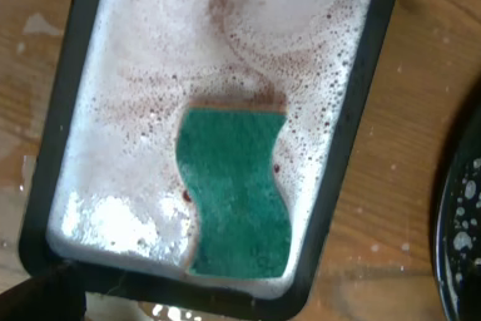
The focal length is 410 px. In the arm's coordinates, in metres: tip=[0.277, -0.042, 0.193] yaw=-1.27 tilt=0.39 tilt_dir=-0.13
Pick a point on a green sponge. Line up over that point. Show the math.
Green sponge: pixel (226, 139)
Spot straight below the gripper: (224, 162)
Gap right in the image ≈ 0.002 m
Gap up in the image ≈ 0.015 m
Image right, in the arm's axes = (cos(yaw), sin(yaw)) = (cos(-1.27), sin(-1.27)) = (0.296, -0.955)
Image up, in the arm's axes = (-sin(yaw), cos(yaw)) = (0.955, 0.296)
Move = gap right × image right + gap up × image up = 0.002 × (0.296, -0.955) + 0.015 × (0.955, 0.296) = (0.015, 0.003) m
Target = tip + move = (0.277, -0.042) + (0.015, 0.003) = (0.292, -0.039) m
Length of the move = √(0.015² + 0.003²) = 0.015 m
Already lined up (within 0.02 m)? 0.015 < 0.02, so yes
